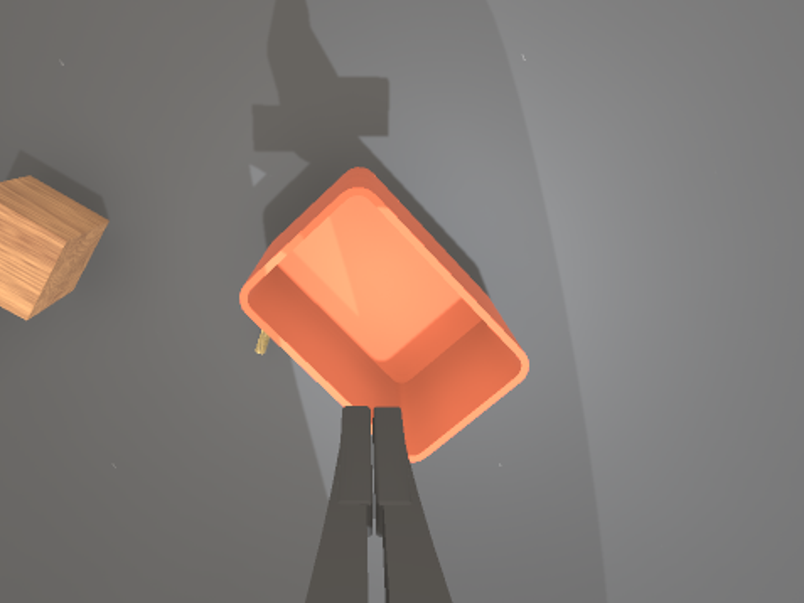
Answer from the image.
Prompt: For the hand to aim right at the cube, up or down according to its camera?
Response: up

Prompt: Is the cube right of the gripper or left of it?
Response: left

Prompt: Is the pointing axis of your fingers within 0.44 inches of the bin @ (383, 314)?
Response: nope

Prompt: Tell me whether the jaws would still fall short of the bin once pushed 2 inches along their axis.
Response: yep

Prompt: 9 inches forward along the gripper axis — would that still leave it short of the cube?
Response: nope

